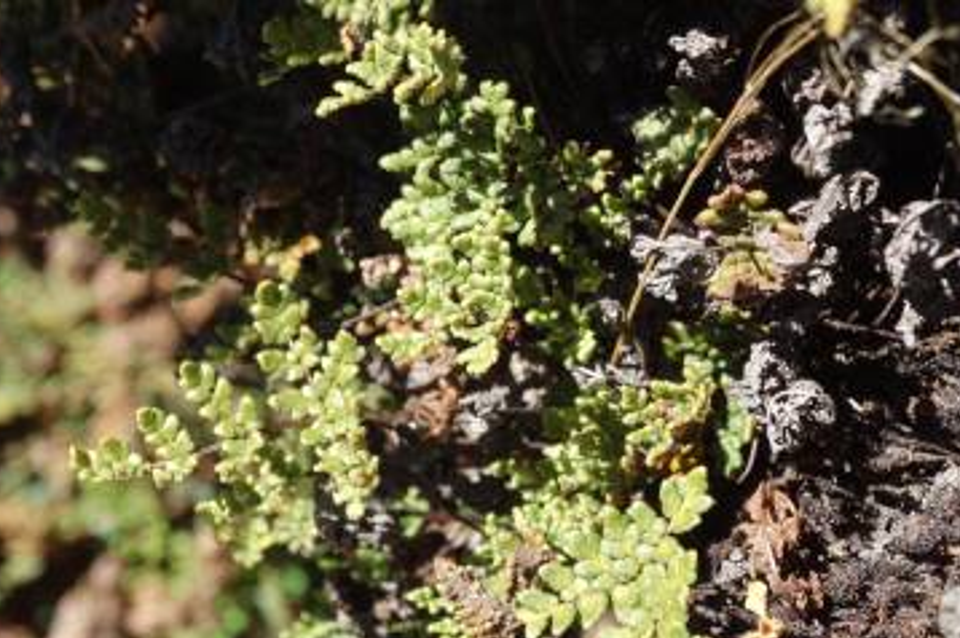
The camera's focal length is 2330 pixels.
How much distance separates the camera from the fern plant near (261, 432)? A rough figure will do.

The fern plant near (261, 432) sits about 13 inches away.

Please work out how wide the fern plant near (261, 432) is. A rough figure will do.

About 1 inch.

